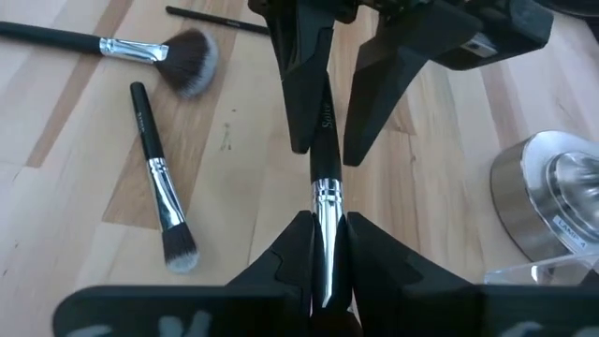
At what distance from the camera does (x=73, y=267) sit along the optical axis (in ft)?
0.531

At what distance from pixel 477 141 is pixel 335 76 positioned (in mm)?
145

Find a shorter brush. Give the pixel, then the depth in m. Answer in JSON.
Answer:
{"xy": [159, 197], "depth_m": 0.181}

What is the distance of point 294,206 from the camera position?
0.684ft

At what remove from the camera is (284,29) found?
0.125 m

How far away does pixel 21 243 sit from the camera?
6.33 inches

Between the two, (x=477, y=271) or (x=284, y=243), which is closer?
(x=284, y=243)

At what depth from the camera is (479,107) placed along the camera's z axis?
0.304 m

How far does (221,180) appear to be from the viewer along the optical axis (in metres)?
0.204

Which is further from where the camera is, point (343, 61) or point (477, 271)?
point (343, 61)

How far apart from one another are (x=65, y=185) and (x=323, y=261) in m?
0.172

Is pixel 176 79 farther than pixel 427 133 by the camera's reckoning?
No

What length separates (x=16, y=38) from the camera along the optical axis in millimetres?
212

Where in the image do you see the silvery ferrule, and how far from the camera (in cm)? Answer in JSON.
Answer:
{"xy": [325, 198], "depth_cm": 10.3}

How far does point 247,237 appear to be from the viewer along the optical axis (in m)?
0.191

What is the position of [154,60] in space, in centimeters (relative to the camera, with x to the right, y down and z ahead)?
(-10.8, -8.2, 22.5)

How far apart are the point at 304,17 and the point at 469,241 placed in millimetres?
204

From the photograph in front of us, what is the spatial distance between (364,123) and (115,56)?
0.200 meters

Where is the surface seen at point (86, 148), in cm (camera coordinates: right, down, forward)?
(-13.5, -1.4, 19.1)

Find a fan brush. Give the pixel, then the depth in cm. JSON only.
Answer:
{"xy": [139, 47], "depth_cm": 22.4}
